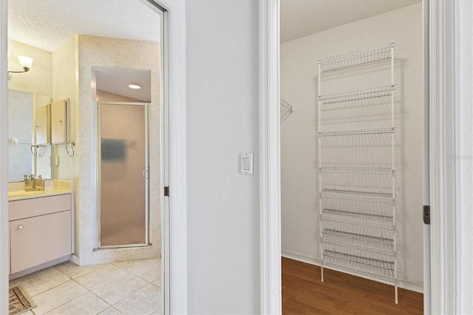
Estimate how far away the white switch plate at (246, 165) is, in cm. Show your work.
Endpoints: (246, 152), (247, 174)
Physical size ≈ 11.9 cm
Size in pixels = √((247 − 246)² + (174 − 152)²) = 22 px
Focal length ≈ 230 px
Distance from the camera = focal length × physical size ÷ size in pixels = 230 × 11.9 ÷ 22 = 124.4 cm
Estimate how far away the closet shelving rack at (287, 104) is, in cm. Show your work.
Endpoints: (279, 100), (294, 110)
Physical size ≈ 21.1 cm
Size in pixels = √((294 − 279)² + (110 − 100)²) = 18 px
Distance from the camera = focal length × physical size ÷ size in pixels = 230 × 21.1 ÷ 18 = 269.6 cm
